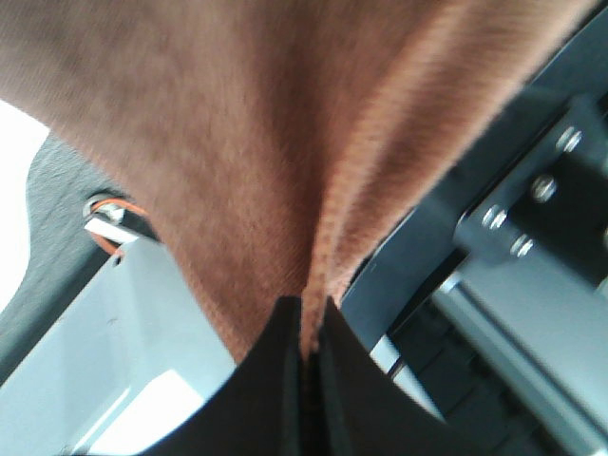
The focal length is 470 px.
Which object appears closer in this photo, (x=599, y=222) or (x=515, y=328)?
(x=599, y=222)

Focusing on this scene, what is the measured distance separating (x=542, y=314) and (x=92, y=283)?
0.86m

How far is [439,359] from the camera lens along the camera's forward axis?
13.29 inches

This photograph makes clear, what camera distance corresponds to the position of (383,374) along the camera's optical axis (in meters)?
0.08

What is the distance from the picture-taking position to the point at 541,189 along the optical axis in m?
0.23

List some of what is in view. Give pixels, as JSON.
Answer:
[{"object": "towel", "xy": [238, 142]}]

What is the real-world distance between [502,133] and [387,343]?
0.618 ft

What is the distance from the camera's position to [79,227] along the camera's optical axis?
0.95 meters

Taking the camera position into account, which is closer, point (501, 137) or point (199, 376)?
point (501, 137)

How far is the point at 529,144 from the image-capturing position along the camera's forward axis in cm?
22.8

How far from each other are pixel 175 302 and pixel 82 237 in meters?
0.28

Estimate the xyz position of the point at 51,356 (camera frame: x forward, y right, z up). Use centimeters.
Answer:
(89.3, -47.2, -28.2)

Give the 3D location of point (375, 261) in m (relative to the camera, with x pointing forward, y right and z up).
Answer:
(0.327, 0.051, -0.038)

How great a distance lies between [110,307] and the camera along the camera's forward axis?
2.784ft

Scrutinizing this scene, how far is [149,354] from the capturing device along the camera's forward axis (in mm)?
707

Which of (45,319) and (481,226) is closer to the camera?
(481,226)

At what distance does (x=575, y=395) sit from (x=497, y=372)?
4.8cm

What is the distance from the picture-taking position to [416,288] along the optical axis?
1.187ft
